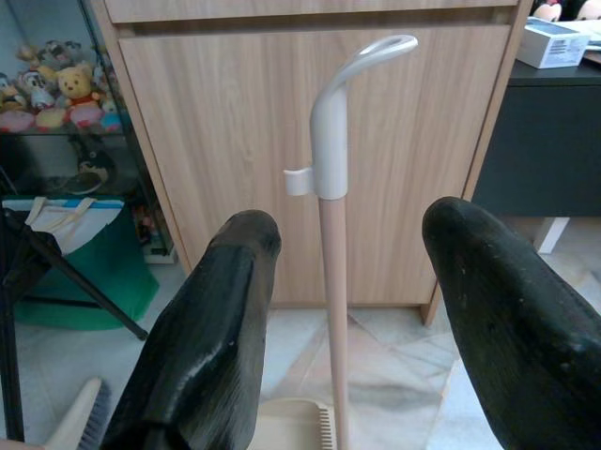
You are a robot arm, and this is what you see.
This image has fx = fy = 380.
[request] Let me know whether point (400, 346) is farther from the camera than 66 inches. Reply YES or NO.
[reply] NO
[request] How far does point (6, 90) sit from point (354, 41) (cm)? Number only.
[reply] 87.6
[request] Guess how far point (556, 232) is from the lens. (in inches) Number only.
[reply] 41.0
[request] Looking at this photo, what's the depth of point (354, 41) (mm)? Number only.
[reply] 515
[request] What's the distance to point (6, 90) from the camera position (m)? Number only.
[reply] 0.904
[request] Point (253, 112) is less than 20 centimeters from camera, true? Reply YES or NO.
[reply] NO
